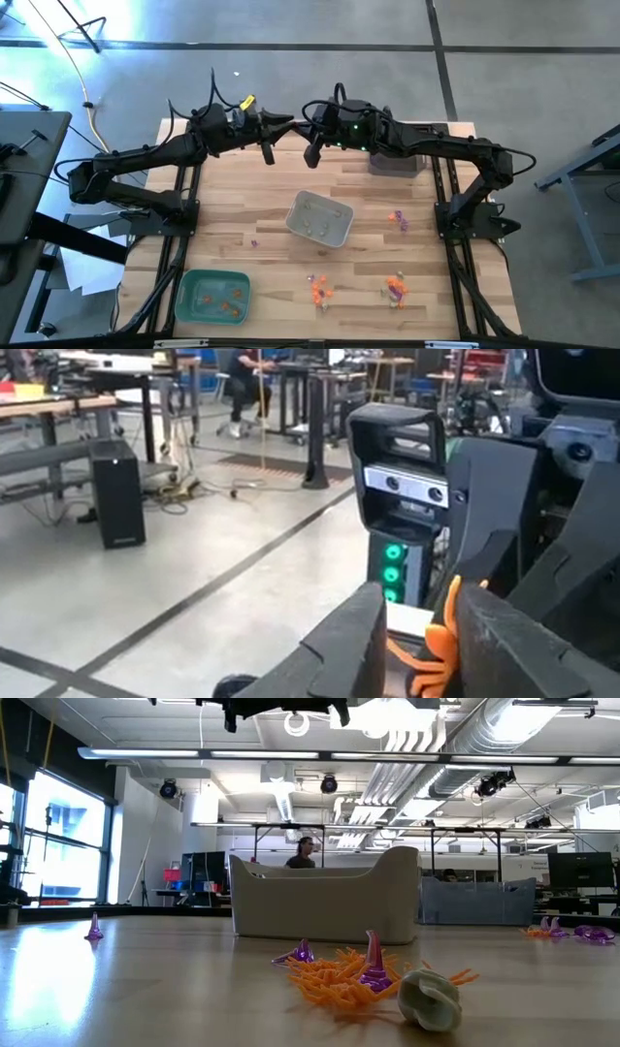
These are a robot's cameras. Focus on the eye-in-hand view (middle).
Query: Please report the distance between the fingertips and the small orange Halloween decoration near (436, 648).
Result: 0.9 cm away.
